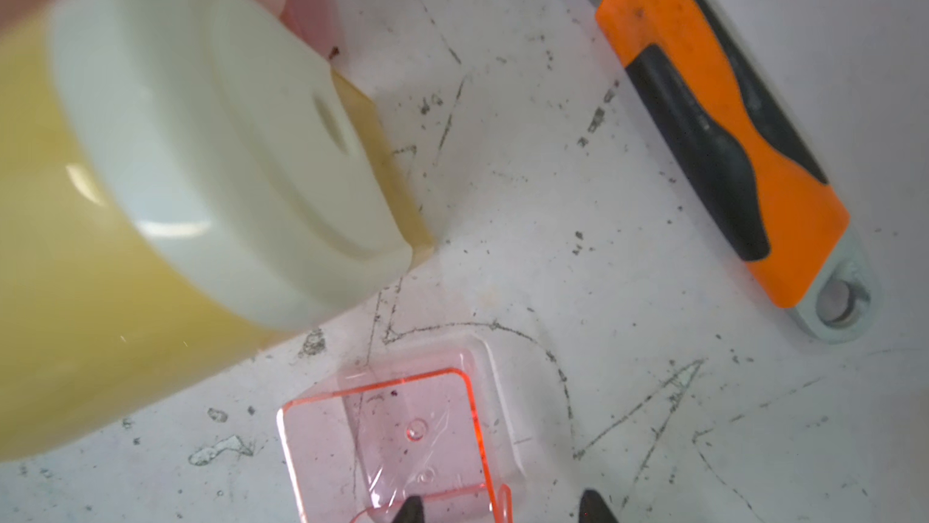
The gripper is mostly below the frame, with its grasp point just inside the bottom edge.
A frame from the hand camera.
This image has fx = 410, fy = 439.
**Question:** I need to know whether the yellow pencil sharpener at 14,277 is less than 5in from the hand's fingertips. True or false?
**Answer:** true

